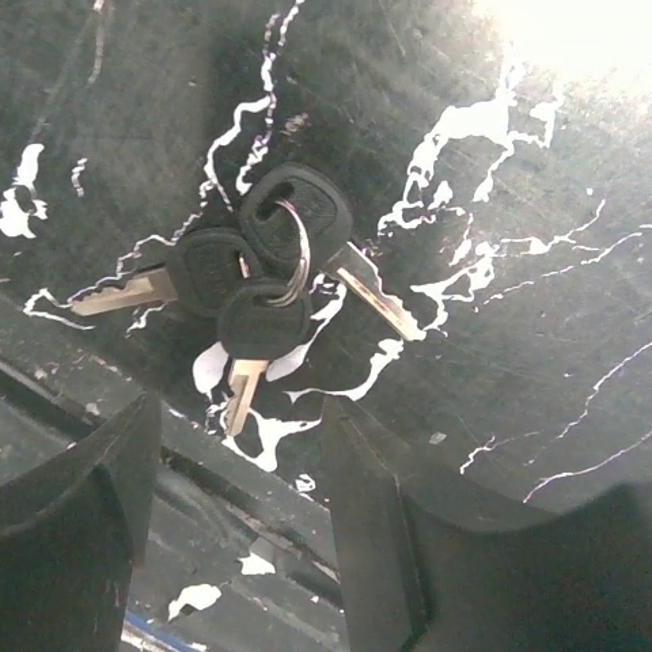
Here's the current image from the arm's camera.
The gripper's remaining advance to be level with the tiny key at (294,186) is 3 cm.
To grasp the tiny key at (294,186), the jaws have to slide right.
